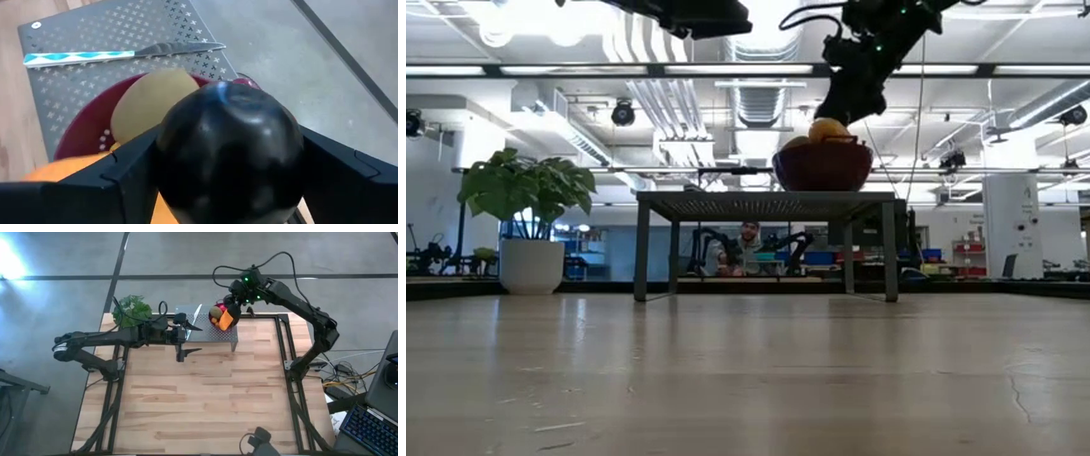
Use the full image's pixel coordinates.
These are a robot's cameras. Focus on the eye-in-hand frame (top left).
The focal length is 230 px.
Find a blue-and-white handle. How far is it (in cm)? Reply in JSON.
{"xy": [120, 55], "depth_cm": 26.7}
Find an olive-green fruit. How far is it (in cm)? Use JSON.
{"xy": [151, 101], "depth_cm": 14.9}
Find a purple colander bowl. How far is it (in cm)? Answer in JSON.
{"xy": [78, 121], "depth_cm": 17.0}
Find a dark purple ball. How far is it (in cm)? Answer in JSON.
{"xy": [228, 149], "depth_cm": 6.7}
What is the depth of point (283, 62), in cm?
145.6
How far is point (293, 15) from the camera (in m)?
1.624
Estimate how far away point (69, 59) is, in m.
0.256
